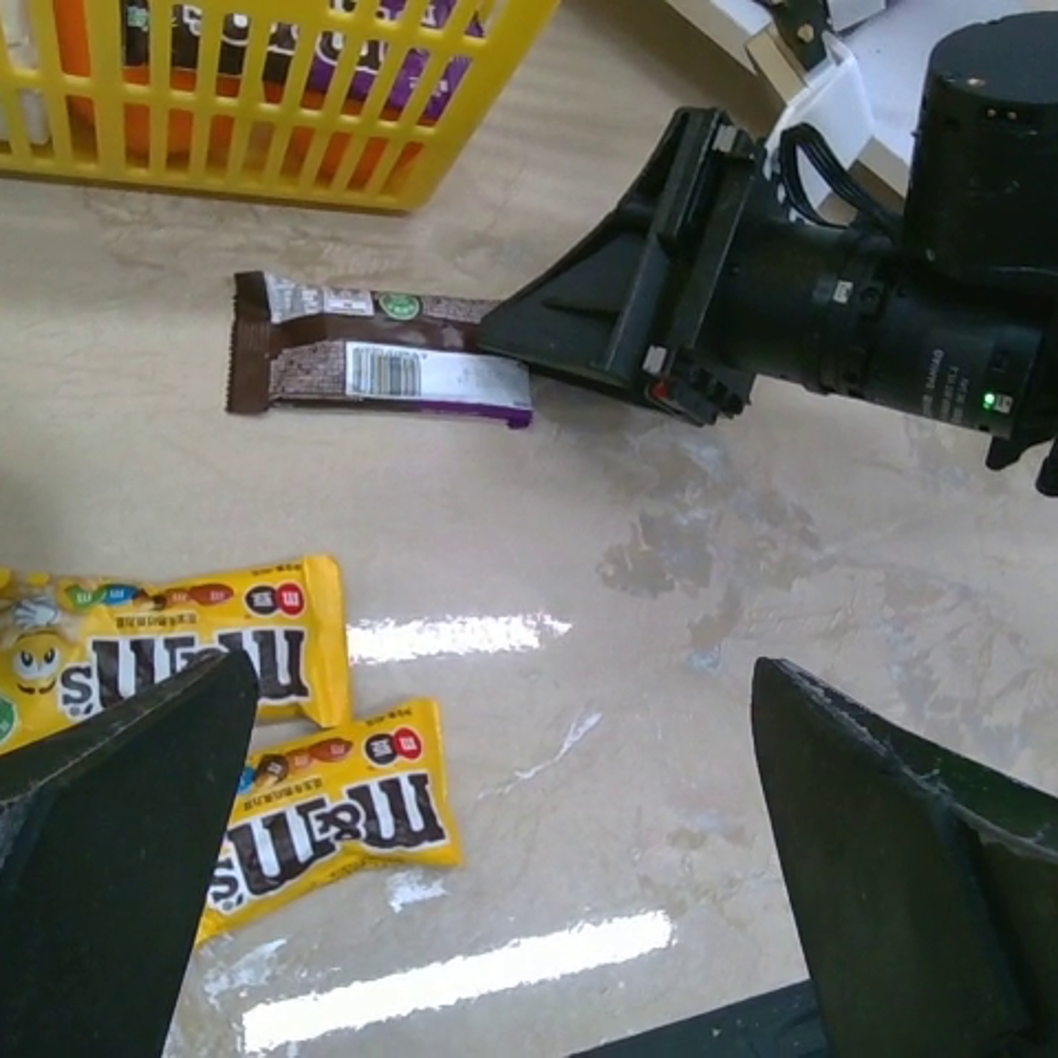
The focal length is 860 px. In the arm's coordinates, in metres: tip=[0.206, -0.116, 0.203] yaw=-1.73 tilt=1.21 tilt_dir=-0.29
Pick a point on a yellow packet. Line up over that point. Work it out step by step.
Yellow packet: at (349, 799)
Spot straight below the gripper: (350, 759)
Error right in the image ≈ -0.001 m
Error up in the image ≈ -0.013 m
Image right, in the arm's axes = (cos(yaw), sin(yaw)) = (cos(-1.73), sin(-1.73)) = (-0.159, -0.987)
Image up, in the arm's axes = (-sin(yaw), cos(yaw)) = (0.987, -0.159)
Move = error right × image right + error up × image up = -0.001 × (-0.159, -0.987) + (-0.013) × (0.987, -0.159) = (-0.013, 0.003) m
Goal = tip + move = (0.206, -0.116) + (-0.013, 0.003) = (0.193, -0.113) m
Distance to move = √((-0.013)² + 0.003²) = 0.013 m
Lined up before the move (within 0.02 m)? 0.013 < 0.02, so yes
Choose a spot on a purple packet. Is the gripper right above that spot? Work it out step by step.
Purple packet: at (281, 49)
Spot straight below the gripper: (350, 759)
Error right in the image ≈ -0.054 m
Error up in the image ≈ 0.221 m
Image right, in the arm's axes = (cos(yaw), sin(yaw)) = (cos(-1.73), sin(-1.73)) = (-0.159, -0.987)
Image up, in the arm's axes = (-sin(yaw), cos(yaw)) = (0.987, -0.159)
Move = error right × image right + error up × image up = -0.054 × (-0.159, -0.987) + 0.221 × (0.987, -0.159) = (0.227, 0.018) m
Goal = tip + move = (0.206, -0.116) + (0.227, 0.018) = (0.433, -0.098) m
Distance to move = √(0.227² + 0.018²) = 0.228 m
Lined up (within 0.02 m)? 0.228 ≥ 0.02, so no
